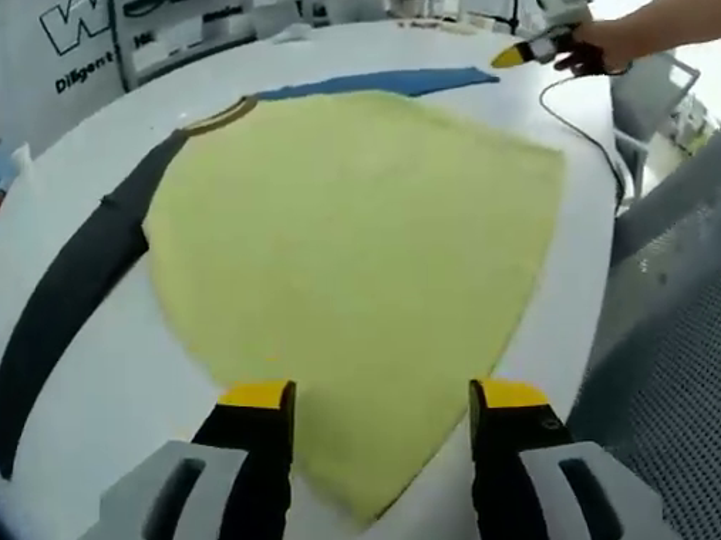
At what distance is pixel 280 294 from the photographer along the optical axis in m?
0.17

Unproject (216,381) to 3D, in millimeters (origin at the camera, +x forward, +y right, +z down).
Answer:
(142, -78, 61)

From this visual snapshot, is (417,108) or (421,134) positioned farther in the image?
(417,108)

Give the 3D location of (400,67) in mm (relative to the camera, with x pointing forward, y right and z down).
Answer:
(480, 70, -385)

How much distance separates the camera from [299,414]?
0.438 feet

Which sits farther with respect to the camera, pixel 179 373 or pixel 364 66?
pixel 364 66

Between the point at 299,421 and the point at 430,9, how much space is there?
2.69 meters

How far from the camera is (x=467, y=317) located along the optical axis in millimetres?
163

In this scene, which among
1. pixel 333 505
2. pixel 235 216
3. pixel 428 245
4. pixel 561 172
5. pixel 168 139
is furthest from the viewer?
pixel 168 139

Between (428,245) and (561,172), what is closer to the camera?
(428,245)

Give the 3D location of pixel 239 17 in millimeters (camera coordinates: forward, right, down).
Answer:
(1529, -961, -1840)

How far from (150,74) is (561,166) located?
2227 mm

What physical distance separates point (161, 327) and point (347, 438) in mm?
131

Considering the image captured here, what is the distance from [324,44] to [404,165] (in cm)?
70.2

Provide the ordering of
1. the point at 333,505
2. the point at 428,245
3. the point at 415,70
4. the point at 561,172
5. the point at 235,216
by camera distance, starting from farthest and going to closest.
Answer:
the point at 415,70 → the point at 561,172 → the point at 235,216 → the point at 428,245 → the point at 333,505

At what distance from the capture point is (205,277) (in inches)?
7.21

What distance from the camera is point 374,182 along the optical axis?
24.0 centimetres

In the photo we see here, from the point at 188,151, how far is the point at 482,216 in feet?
1.04

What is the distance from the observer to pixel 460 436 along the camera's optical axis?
123 millimetres

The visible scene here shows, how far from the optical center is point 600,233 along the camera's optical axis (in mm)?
201

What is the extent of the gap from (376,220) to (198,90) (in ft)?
1.78

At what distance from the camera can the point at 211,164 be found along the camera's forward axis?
0.874 feet

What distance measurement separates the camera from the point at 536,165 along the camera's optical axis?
26.0cm
